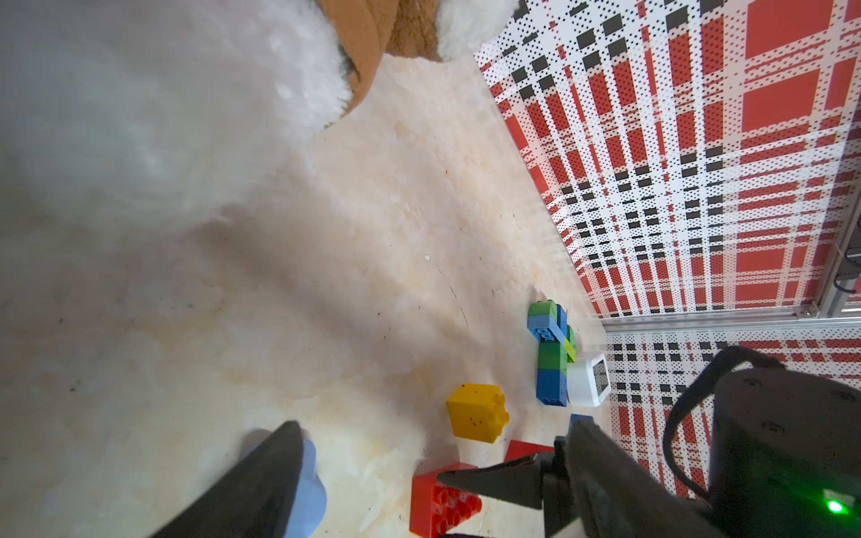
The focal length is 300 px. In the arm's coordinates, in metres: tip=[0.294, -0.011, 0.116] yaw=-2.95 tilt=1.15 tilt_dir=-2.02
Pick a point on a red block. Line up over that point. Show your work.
Red block: at (441, 507)
Where the gripper would land: (273, 417)
Offset right in the image: about 0.118 m
Offset up in the image: about -0.062 m
Image right, in the arm's axes = (cos(yaw), sin(yaw)) = (cos(-2.95), sin(-2.95)) = (-0.982, -0.190)
Image up, in the arm's axes = (-sin(yaw), cos(yaw)) = (0.190, -0.982)
Move = offset right * image right + offset up * image up = 0.118 * (-0.982, -0.190) + (-0.062) * (0.190, -0.982) = (-0.128, 0.038) m
Goal = tip + move = (0.294, -0.011) + (-0.128, 0.038) = (0.166, 0.027) m
Distance to move = sqrt((-0.128)^2 + 0.038^2) = 0.134 m
Lined up to begin with (within 0.02 m)? 0.134 >= 0.02, so no
